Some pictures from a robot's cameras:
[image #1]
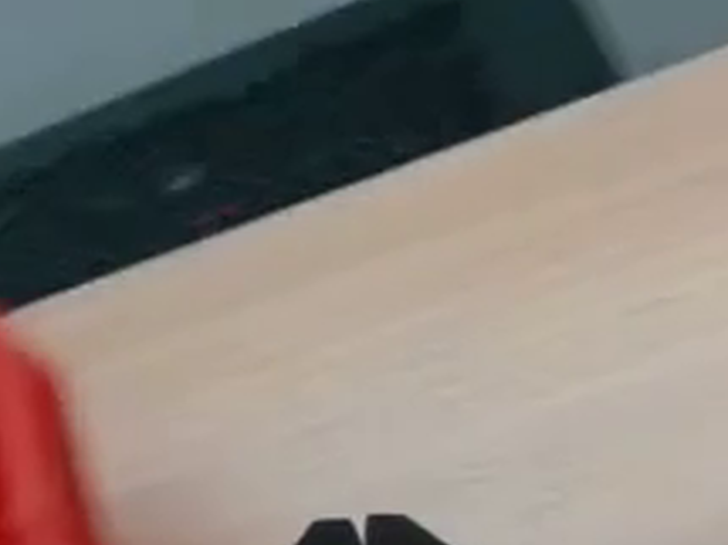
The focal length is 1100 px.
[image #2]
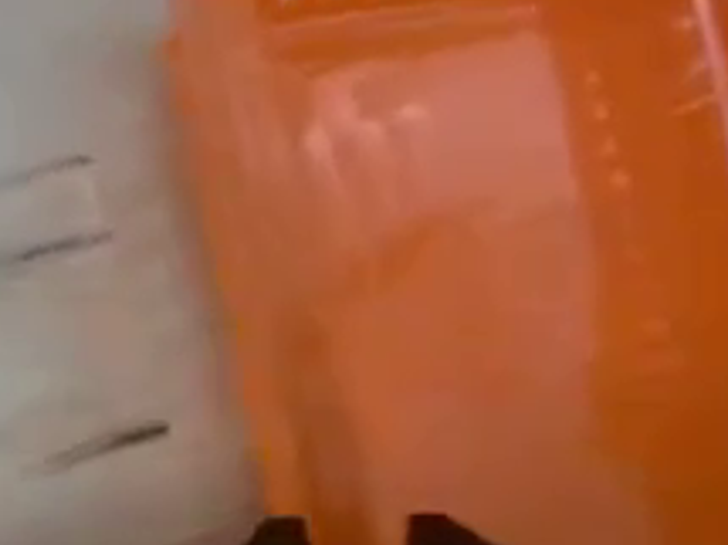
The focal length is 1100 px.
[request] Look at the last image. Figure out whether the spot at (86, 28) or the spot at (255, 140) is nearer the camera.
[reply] the spot at (255, 140)
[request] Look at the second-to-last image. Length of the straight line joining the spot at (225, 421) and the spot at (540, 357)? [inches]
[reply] 2.0 inches
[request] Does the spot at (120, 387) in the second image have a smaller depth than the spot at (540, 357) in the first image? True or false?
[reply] true
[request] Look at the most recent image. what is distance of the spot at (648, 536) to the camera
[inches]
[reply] 6.8 inches
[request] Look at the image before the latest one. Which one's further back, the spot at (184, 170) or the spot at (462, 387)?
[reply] the spot at (184, 170)
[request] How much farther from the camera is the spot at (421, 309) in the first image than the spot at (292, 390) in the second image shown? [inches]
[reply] 3.0 inches
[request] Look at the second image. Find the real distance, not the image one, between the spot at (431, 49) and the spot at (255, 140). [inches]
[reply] 2.7 inches
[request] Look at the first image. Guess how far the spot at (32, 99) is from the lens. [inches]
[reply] 52.4 inches
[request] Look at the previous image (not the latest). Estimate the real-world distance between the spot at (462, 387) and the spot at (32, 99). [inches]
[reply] 49.2 inches
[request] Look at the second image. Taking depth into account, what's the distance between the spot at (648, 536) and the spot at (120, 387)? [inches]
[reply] 3.3 inches
